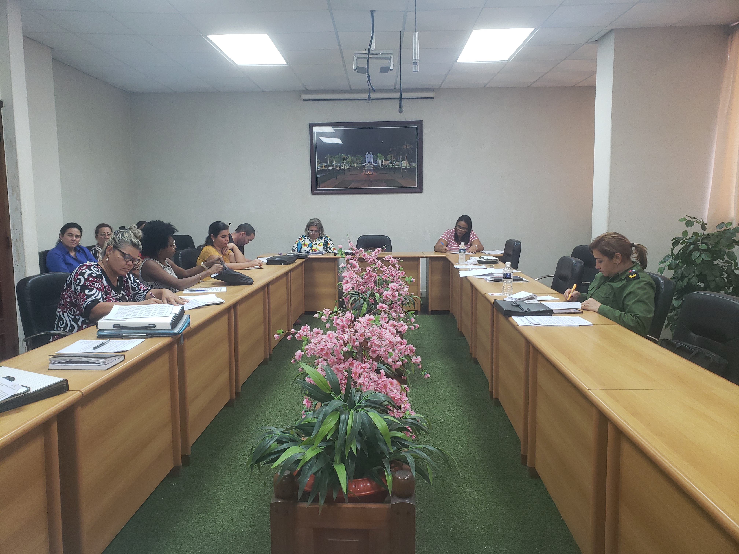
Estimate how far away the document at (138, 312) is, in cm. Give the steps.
Opposite edges: (109, 312), (177, 310)
Physical span ≈ 33.5 cm
Span in the image = sqrt((177 - 109)^2 + (312 - 310)^2) = 68 px
Focal length ≈ 560 px
Depth = focal length * physical span / span in the image = 560 * 33.5 / 68 = 275.9 cm
